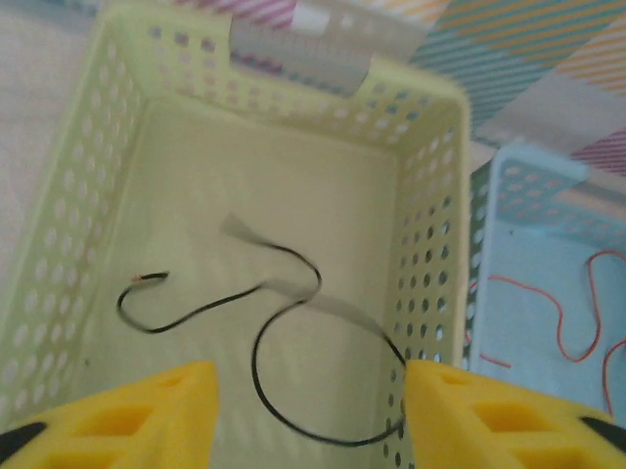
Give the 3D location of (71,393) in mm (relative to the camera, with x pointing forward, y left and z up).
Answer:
(223, 139, -93)

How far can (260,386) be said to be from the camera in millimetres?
246

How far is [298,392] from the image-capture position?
250 millimetres

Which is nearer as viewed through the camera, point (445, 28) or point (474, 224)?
point (474, 224)

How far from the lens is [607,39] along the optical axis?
22.4 cm

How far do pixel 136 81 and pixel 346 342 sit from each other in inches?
8.42

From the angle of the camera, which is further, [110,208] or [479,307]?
[110,208]

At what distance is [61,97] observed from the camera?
26.3 cm

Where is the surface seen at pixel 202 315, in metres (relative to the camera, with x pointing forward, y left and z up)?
(0.248, 0.068, -0.051)

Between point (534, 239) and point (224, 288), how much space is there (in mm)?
247

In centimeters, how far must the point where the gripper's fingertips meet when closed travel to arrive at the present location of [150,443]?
4.3

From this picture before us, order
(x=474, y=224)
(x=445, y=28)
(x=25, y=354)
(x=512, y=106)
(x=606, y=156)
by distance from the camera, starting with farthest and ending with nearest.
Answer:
(x=606, y=156)
(x=512, y=106)
(x=445, y=28)
(x=474, y=224)
(x=25, y=354)

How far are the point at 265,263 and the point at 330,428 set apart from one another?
116mm

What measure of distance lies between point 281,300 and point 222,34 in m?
0.164

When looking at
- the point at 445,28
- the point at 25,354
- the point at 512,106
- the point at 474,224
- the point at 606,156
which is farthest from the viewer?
the point at 606,156

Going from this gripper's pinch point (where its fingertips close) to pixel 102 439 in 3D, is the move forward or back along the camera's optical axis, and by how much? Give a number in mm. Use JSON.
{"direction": "back", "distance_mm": 34}

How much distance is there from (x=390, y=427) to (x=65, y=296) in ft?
0.661

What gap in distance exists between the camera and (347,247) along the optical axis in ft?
0.906

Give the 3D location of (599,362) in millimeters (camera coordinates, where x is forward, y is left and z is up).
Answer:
(298, -229, -100)

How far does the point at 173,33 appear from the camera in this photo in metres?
0.207

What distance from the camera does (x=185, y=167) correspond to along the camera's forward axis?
0.869 ft

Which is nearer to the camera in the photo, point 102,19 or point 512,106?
point 102,19

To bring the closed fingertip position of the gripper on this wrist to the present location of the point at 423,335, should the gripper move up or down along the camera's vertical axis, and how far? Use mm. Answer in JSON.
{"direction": "down", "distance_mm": 23}

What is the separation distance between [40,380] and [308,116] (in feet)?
0.718

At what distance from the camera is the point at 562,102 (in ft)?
0.915

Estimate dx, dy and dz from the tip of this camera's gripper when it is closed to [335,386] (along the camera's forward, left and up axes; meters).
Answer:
(0.162, -0.018, -0.065)

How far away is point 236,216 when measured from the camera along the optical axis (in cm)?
26.5
